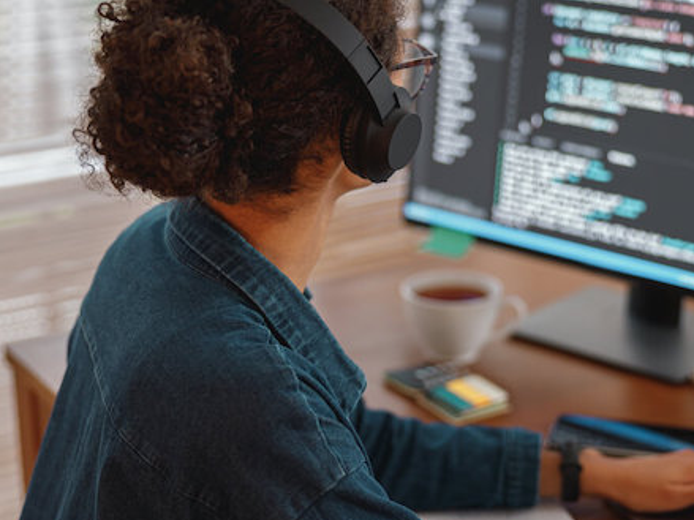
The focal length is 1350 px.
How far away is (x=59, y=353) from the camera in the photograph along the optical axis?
5.28ft

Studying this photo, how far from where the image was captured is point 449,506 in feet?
4.27

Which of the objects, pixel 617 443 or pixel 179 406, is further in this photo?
pixel 617 443

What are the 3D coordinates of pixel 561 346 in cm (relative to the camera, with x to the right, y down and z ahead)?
(26, 11, 162)

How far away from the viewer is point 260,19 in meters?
0.94

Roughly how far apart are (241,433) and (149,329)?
12 centimetres

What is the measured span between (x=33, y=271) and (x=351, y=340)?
0.63m

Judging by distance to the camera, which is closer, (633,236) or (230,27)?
(230,27)

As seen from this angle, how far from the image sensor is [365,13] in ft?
3.24

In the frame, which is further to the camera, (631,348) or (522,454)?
(631,348)

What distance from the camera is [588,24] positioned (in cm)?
152

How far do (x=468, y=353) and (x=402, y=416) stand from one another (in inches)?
6.5

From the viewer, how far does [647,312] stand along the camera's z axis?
1.68m

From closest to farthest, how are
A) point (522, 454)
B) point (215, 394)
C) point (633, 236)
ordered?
point (215, 394), point (522, 454), point (633, 236)

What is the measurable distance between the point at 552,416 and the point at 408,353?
223 mm

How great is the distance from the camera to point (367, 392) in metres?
1.52

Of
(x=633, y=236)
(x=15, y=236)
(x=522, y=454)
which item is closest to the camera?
(x=522, y=454)

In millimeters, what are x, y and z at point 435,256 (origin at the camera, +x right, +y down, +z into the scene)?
(131, -5, 1984)

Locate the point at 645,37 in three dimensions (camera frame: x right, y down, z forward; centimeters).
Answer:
(33, -25, 149)

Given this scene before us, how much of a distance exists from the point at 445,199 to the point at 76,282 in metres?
0.69

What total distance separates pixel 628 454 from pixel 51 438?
1.88 ft

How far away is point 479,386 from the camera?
151 centimetres

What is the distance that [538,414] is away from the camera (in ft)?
4.86
